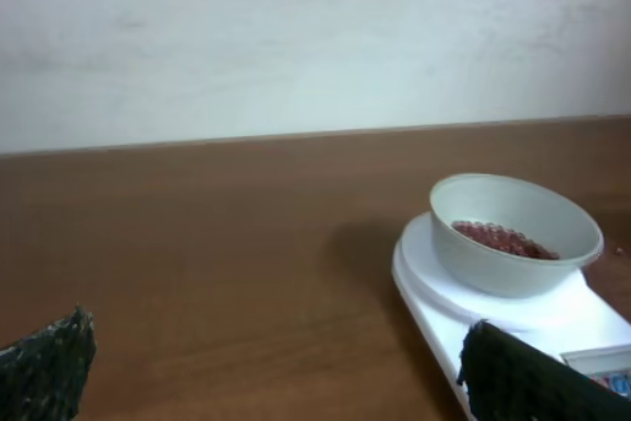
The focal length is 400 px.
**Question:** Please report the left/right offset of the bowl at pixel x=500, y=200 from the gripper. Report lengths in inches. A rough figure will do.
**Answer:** 8 inches right

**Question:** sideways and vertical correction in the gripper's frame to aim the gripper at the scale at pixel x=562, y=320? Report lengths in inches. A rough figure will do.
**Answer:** 8 inches right / 5 inches down

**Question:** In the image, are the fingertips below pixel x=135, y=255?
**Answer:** yes

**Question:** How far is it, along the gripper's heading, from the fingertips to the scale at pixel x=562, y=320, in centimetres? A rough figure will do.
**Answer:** 15 centimetres

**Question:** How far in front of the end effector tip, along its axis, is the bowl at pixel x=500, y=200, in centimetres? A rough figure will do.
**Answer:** 25 centimetres

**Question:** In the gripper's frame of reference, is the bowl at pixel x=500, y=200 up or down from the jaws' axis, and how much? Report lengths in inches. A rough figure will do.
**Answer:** 3 inches down

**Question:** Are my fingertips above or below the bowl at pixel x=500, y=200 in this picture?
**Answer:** below

